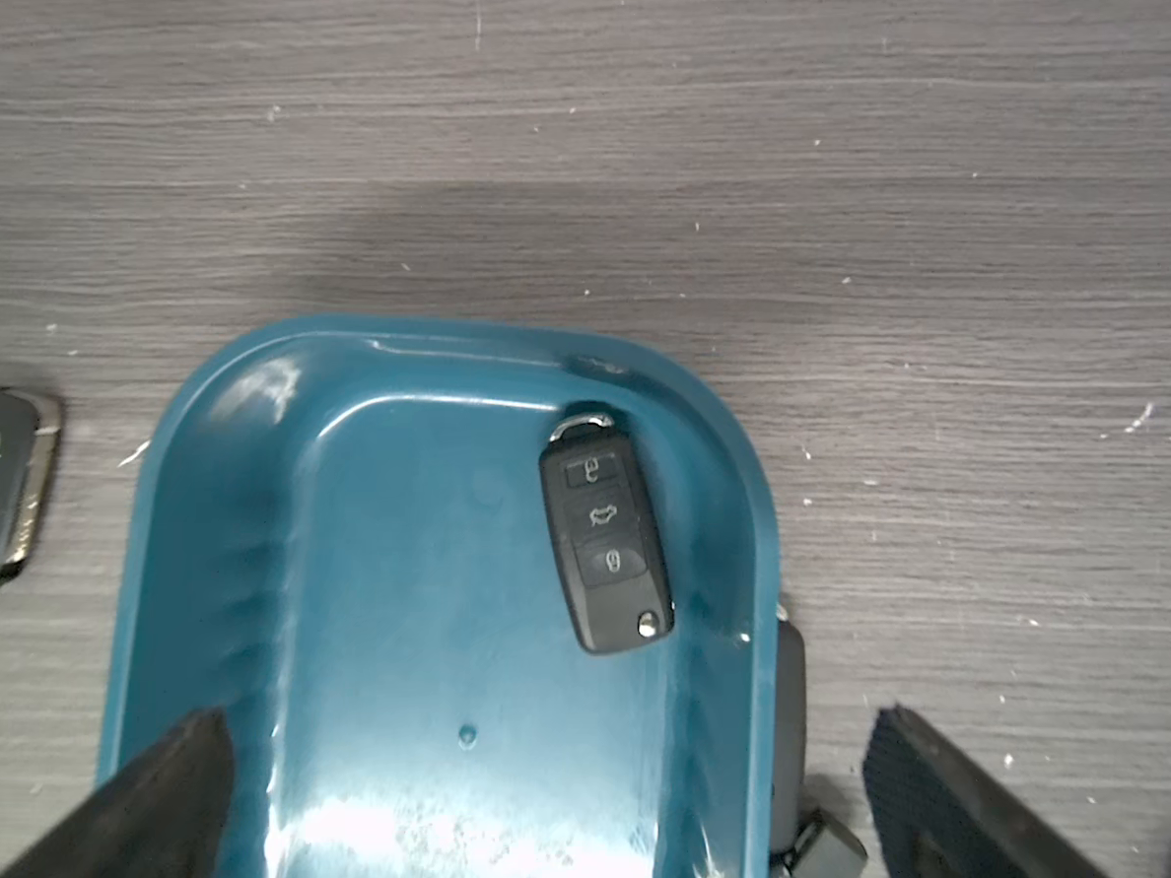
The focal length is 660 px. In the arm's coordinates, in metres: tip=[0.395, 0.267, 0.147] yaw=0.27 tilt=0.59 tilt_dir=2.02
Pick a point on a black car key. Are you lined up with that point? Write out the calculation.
Black car key: pixel (613, 576)
Spot straight below the gripper: (616, 586)
Gap right in the image ≈ -0.001 m
Gap up in the image ≈ 0.002 m
Image right, in the arm's axes = (cos(yaw), sin(yaw)) = (cos(0.27), sin(0.27)) = (0.964, 0.267)
Image up, in the arm's axes = (-sin(yaw), cos(yaw)) = (-0.267, 0.964)
Move = gap right · image right + gap up · image up = -0.001 · (0.964, 0.267) + 0.002 · (-0.267, 0.964) = (-0.001, 0.002) m
New position = tip + move = (0.395, 0.267) + (-0.001, 0.002) = (0.394, 0.269) m
Distance to move = √((-0.001)² + 0.002²) = 0.002 m
Lined up (within 0.02 m)? 0.002 < 0.02, so yes
